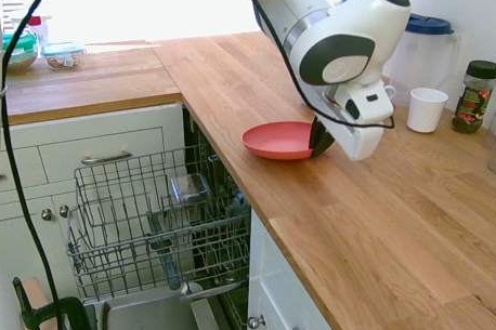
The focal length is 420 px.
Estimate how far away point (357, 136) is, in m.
0.66
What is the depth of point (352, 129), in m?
0.68
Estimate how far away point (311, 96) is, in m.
0.76
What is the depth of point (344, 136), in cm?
70.2
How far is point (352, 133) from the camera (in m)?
0.69
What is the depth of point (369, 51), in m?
0.56
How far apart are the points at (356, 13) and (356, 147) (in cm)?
21.4
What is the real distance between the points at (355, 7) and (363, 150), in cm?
22.8
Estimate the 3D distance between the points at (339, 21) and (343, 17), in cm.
0.8
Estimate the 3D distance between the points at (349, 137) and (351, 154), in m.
0.03
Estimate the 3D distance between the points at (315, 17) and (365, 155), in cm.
24.8
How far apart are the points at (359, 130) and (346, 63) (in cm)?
13.2
